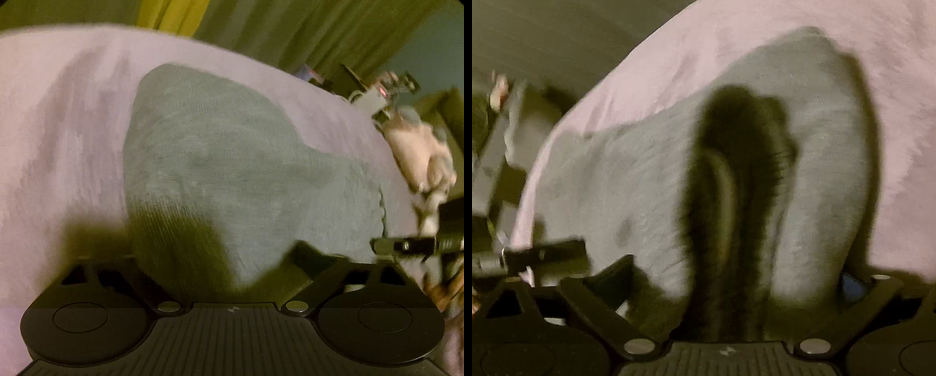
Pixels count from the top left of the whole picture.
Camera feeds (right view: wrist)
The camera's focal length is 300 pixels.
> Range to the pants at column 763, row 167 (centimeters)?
About 13.8 cm
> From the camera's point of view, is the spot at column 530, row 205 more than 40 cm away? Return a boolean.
True
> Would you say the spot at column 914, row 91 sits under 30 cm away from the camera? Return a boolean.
True
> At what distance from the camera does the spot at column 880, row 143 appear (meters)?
About 0.124 m
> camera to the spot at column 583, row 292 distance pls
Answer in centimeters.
About 8.1 cm
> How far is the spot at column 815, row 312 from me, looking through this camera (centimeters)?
About 10.4 cm
